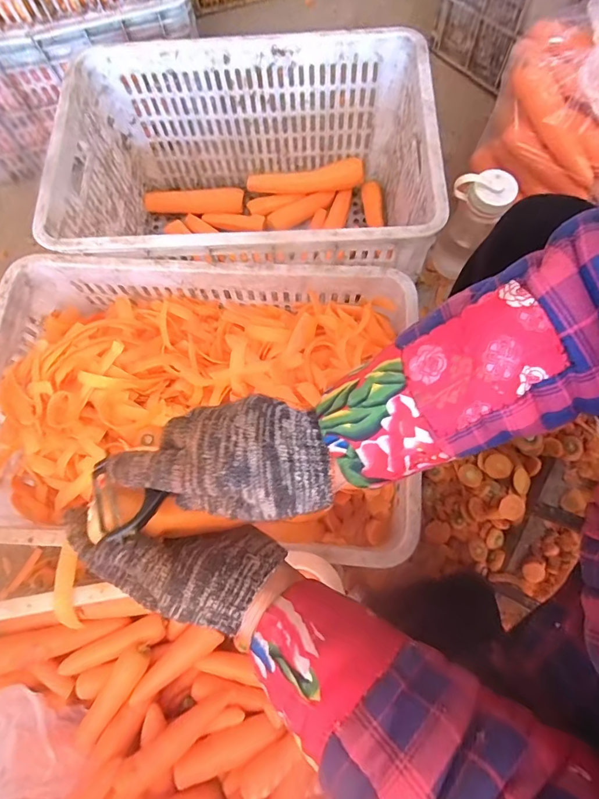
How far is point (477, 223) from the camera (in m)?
0.703
